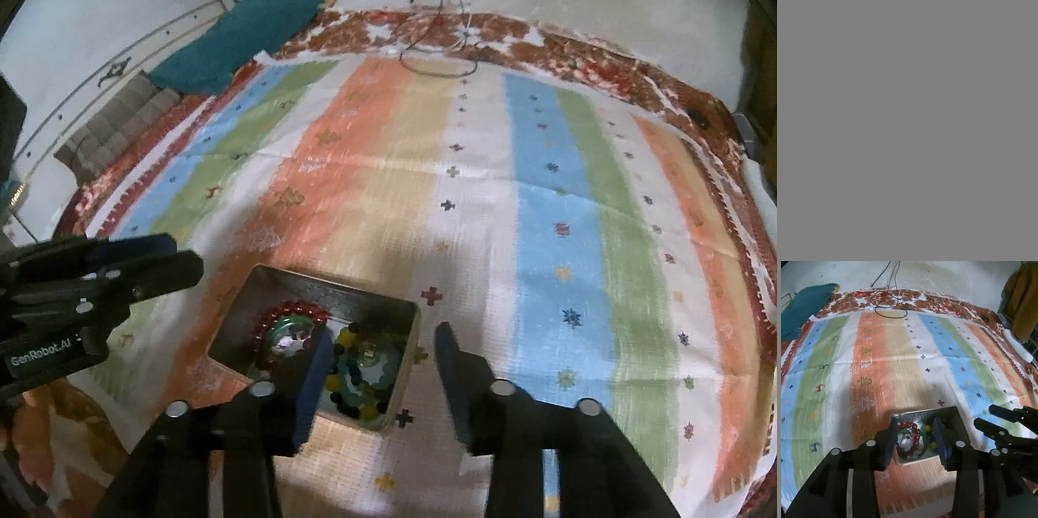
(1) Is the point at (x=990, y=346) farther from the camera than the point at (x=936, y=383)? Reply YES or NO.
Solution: YES
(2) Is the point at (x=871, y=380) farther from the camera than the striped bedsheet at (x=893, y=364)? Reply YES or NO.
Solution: NO
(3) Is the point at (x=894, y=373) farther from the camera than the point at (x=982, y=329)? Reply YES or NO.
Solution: NO
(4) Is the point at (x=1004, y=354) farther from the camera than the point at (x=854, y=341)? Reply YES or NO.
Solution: YES
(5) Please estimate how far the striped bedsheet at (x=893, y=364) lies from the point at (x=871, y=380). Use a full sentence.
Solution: From the striped bedsheet at (x=893, y=364) to the point at (x=871, y=380) it is 0.09 metres.
